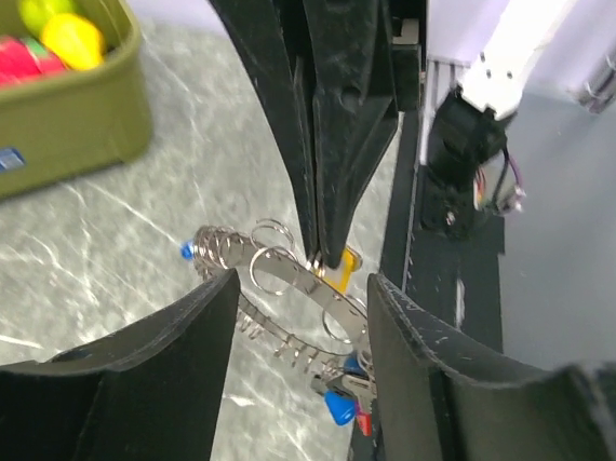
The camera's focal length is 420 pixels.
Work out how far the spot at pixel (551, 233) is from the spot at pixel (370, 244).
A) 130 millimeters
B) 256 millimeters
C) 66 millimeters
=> B
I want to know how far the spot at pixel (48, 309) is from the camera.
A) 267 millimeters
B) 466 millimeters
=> B
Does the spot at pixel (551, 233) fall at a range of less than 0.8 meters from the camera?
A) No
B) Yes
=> B
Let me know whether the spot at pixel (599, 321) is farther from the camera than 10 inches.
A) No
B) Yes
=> B
